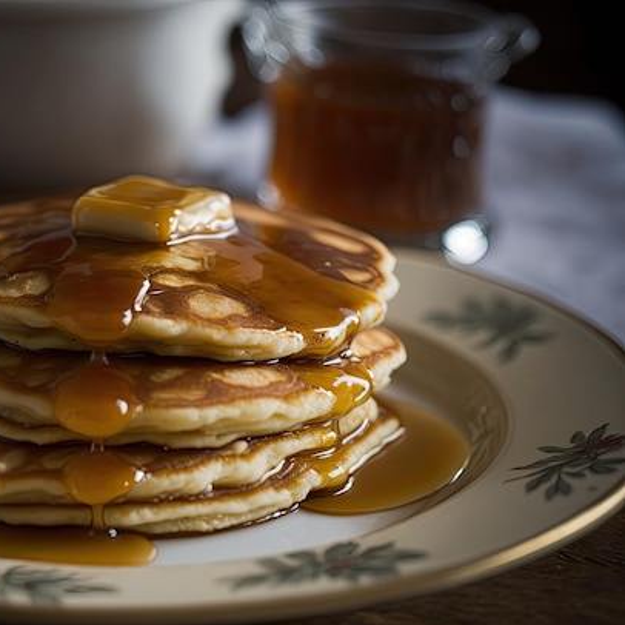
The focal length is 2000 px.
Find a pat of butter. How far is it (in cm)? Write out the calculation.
Pixel: (151, 211)
Opposite edges: (73, 210), (233, 211)
Apparent size = √((233 − 73)² + (211 − 210)²) = 160 px
Real size ≈ 4.0 cm
Depth = focal length × real size ÷ apparent size = 2000 × 4.0 ÷ 160 = 50.0 cm
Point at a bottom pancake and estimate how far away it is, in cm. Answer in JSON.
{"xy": [85, 471], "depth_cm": 45.4}
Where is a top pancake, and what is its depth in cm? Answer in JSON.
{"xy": [150, 285], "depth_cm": 46.8}
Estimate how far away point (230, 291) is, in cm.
47.3
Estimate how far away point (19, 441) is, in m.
0.469
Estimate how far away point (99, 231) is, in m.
0.492
